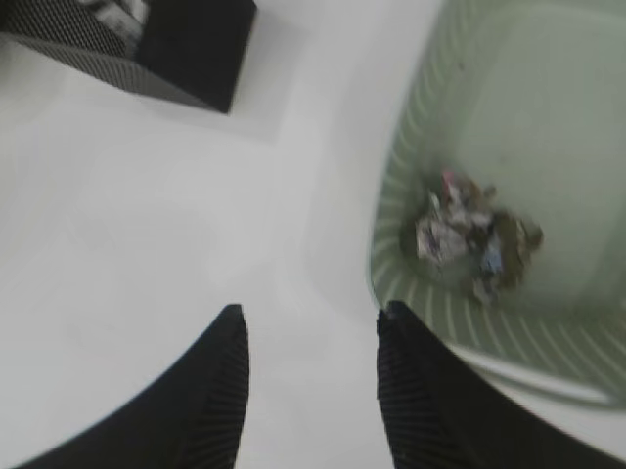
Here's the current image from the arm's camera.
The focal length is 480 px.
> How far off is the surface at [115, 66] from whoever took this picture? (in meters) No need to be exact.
~0.22 meters
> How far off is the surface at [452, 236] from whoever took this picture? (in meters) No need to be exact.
~0.26 meters
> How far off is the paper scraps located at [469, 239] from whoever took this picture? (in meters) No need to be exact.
~0.26 meters
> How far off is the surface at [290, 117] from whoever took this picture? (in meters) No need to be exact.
~0.29 meters
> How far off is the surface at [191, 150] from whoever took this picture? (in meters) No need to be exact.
~0.30 meters
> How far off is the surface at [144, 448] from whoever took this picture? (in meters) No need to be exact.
~0.06 meters
